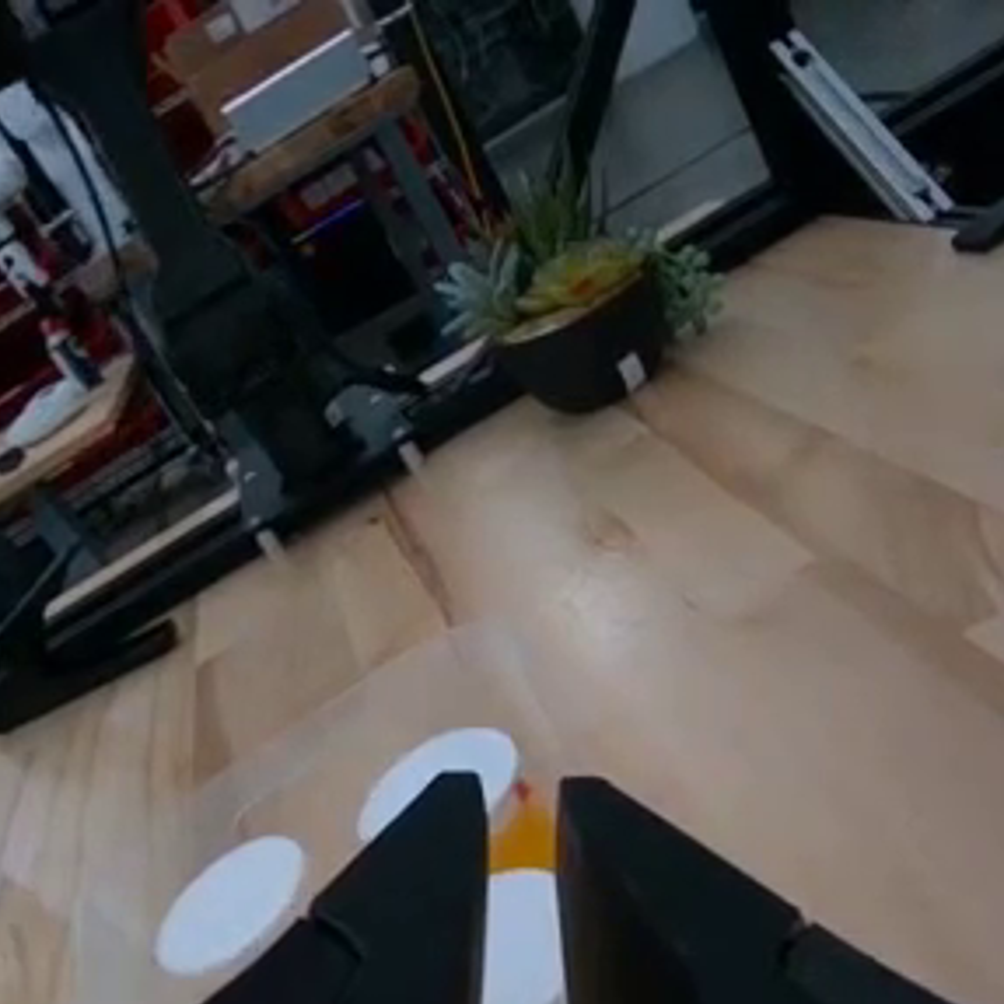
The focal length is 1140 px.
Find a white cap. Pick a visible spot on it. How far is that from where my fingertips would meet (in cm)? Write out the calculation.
Where the fingertips would meet: at (541, 840), depth ≈ 11.0 cm
White cap: at (229, 914), depth ≈ 28.7 cm
Forward = object depth - fingertip depth = 28.7 - 11.0 = 17.7 cm
Right of the fingertips ≈ -6.3 cm
Down from the fingertips ≈ 5.0 cm
Straight-line distance = √(forward² + right² + down²) = √(17.7² + (-6.3)² + 5.0²) = 19.4 cm
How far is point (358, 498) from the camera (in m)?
0.73
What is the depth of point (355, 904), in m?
0.08
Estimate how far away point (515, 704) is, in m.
0.44
